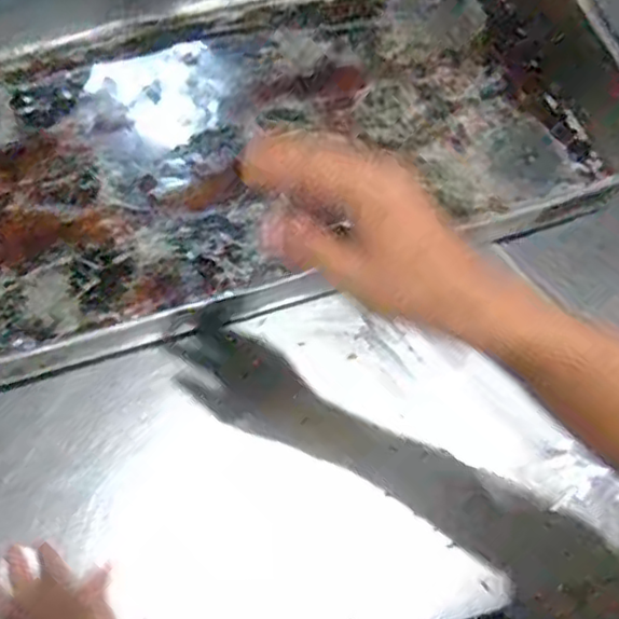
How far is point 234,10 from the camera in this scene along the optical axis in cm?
77.0

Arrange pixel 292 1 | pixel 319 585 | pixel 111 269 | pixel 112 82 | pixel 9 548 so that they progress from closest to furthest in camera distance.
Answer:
1. pixel 9 548
2. pixel 319 585
3. pixel 111 269
4. pixel 112 82
5. pixel 292 1

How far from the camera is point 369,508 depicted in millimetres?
597

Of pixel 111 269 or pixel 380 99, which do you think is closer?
pixel 111 269

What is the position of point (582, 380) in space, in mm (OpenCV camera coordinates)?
(134, 37, 367)

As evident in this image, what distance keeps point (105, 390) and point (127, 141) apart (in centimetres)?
24.7

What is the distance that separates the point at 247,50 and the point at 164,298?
0.29 m

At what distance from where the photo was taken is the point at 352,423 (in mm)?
602

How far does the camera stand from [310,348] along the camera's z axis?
0.63 m

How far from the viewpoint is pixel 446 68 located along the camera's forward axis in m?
0.79

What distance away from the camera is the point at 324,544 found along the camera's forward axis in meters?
0.58

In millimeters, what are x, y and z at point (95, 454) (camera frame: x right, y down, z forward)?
(-180, 121, 568)

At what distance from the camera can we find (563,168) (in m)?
0.75

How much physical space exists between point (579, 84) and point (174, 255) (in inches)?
17.35

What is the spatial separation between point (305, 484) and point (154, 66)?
0.44 metres

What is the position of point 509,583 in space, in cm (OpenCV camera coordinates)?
(16.2, 22.3, 57.0)

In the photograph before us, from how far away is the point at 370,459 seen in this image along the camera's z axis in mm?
602

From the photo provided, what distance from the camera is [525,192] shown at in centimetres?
73.3

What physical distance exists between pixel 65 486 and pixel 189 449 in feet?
0.35

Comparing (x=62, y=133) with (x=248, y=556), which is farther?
(x=62, y=133)

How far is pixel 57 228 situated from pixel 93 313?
0.10 meters

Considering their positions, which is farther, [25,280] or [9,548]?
[25,280]

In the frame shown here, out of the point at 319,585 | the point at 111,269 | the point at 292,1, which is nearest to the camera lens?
the point at 319,585
